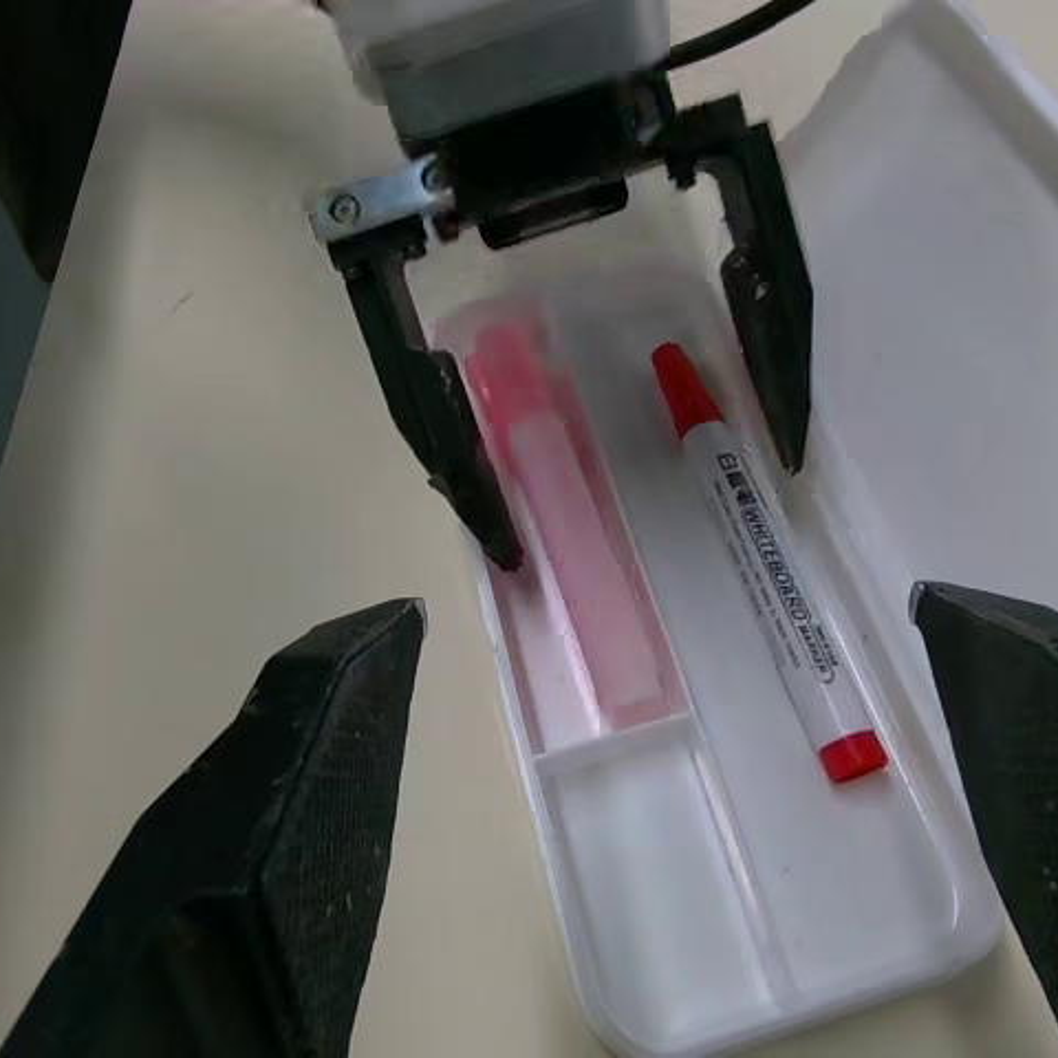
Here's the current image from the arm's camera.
Which one's nearer, the red marker at 827,699 or the pink highlighter at 508,380?
1: the pink highlighter 2: the red marker
2

